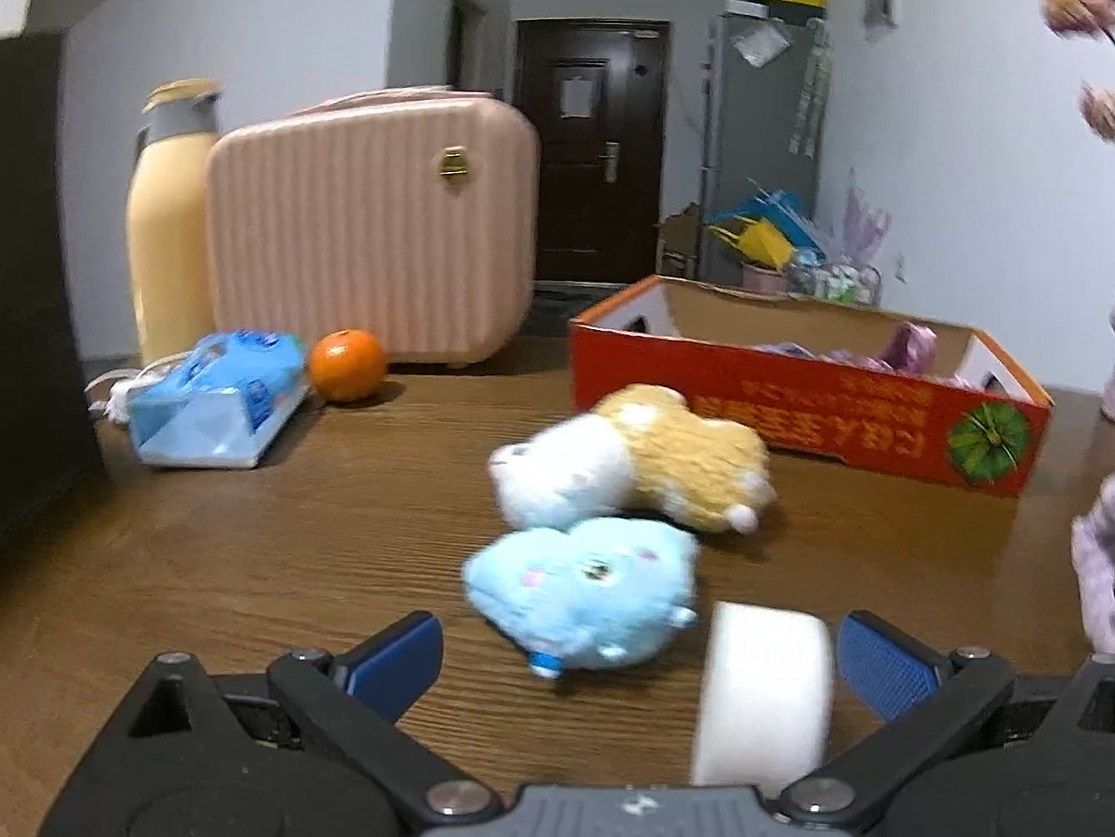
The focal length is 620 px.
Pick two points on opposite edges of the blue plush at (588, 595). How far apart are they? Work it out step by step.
Actual size ≈ 8.5 cm
Opposite edges: (482, 615), (695, 576)
Size in the image = √((695 − 482)² + (615 − 576)²) = 217 px
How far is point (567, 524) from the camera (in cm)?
28.0
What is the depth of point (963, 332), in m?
0.54
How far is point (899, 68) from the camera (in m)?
1.67
